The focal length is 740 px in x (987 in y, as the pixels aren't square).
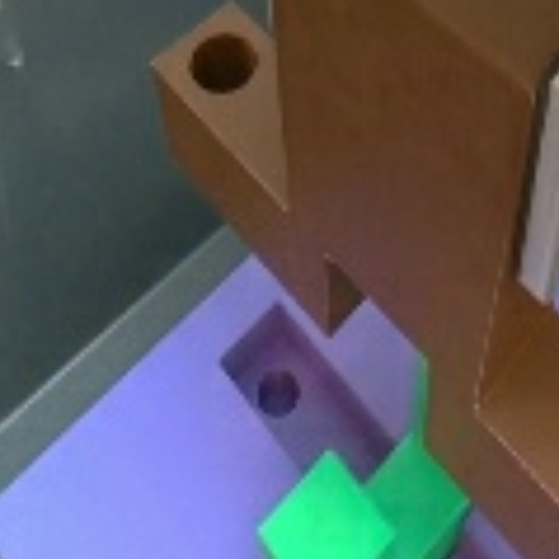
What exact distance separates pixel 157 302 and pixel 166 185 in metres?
0.047

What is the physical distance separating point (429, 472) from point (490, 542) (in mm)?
31

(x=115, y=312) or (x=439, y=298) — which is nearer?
(x=439, y=298)

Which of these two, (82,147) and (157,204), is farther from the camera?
(157,204)

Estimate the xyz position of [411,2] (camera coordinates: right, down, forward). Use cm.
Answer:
(2.1, -3.3, 11.4)

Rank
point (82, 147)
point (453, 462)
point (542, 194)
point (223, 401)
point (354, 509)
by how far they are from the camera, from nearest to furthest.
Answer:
point (542, 194)
point (453, 462)
point (354, 509)
point (223, 401)
point (82, 147)

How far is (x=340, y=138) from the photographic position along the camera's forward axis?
0.493ft

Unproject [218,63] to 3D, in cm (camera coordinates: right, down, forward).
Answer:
(-1.8, -4.9, 22.4)

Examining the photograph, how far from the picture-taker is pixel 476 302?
0.136 metres

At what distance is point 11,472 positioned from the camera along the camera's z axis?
0.365 meters

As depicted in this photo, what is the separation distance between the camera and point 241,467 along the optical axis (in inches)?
11.59

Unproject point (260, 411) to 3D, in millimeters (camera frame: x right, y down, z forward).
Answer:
(-7, 43, 327)

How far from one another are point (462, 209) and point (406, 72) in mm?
21

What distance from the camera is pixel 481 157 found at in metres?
0.116

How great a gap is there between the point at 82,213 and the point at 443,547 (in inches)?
8.23

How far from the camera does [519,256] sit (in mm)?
129

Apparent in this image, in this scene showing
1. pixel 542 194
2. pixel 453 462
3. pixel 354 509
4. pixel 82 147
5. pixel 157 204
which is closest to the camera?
pixel 542 194

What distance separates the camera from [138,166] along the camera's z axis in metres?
0.378

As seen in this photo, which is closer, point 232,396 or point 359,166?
point 359,166

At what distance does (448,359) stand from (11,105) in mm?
245

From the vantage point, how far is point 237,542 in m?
0.281

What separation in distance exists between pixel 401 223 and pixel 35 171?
0.247 meters

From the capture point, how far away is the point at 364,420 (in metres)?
0.309
